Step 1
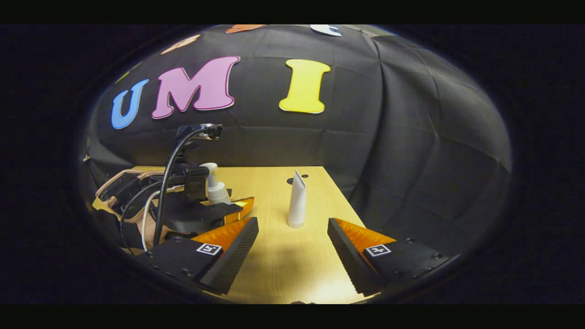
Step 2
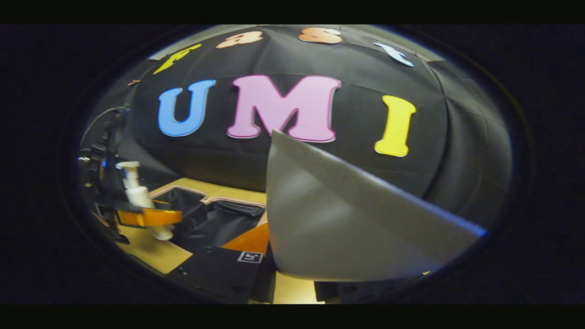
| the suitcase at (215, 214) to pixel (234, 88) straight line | 0.509m |
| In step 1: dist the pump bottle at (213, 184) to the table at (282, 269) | 0.218m |
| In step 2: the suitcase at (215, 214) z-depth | 0.393m |
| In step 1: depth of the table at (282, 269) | 0.175m |
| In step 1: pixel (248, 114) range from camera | 0.421m |
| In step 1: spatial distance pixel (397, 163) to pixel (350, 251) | 0.614m |
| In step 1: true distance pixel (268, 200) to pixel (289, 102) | 0.368m |
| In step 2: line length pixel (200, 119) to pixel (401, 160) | 0.863m |
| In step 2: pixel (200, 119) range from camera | 0.420m |
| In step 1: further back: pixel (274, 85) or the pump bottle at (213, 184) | pixel (274, 85) |
